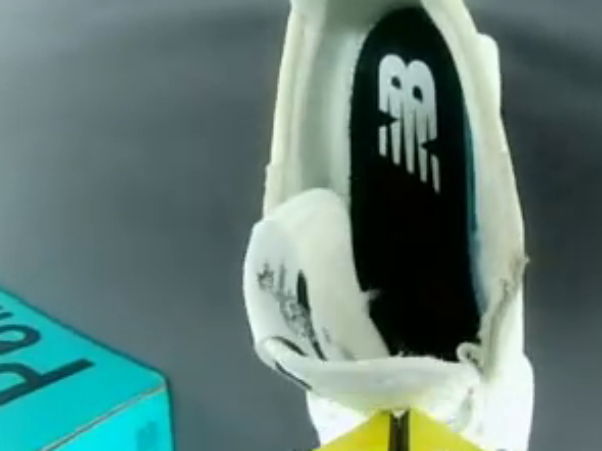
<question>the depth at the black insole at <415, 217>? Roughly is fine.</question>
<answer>17 centimeters</answer>
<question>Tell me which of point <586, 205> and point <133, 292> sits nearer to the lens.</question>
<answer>point <586, 205></answer>
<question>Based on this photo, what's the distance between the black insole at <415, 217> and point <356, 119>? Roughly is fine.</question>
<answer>5 centimeters</answer>
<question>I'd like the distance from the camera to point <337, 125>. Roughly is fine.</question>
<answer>17 centimeters</answer>
